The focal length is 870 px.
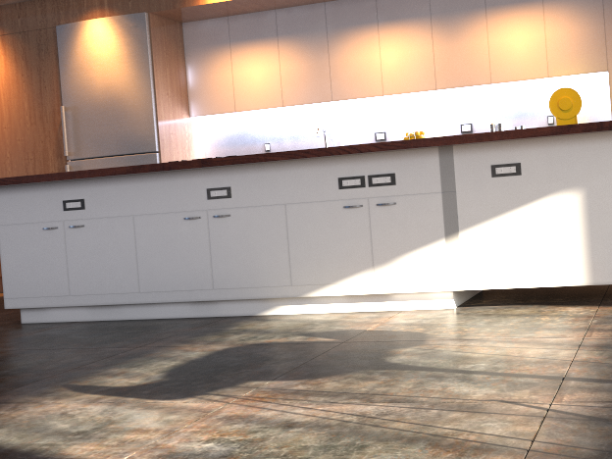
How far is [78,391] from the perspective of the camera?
350 cm

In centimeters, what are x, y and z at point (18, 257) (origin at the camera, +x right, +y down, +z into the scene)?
(-186, 18, 592)

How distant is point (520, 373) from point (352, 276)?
203 centimetres

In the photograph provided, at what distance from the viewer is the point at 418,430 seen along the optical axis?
2.46m

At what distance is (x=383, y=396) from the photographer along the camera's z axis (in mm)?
2908

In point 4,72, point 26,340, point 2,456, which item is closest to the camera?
point 2,456

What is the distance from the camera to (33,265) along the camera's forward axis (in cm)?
587

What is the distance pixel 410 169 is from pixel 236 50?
149 inches

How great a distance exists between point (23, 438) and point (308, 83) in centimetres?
551

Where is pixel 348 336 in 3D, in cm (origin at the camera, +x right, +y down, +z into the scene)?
(21, 52, 421)

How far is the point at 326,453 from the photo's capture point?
2.33m

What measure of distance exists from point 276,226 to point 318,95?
2.96 meters

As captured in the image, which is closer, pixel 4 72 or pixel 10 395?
pixel 10 395

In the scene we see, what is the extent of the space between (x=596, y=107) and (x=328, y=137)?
246 centimetres

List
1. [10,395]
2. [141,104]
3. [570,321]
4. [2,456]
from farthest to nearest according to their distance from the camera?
[141,104] > [570,321] > [10,395] > [2,456]

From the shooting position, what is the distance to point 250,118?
8.42 m

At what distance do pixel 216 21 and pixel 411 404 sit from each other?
6129 mm

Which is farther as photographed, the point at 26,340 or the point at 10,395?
the point at 26,340

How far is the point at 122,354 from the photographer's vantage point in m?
4.32

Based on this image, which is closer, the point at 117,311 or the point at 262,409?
the point at 262,409

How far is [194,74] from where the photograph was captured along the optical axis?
27.4ft

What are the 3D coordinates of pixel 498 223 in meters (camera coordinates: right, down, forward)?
(1.05, -0.03, 4.66)

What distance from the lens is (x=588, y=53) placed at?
6.91m
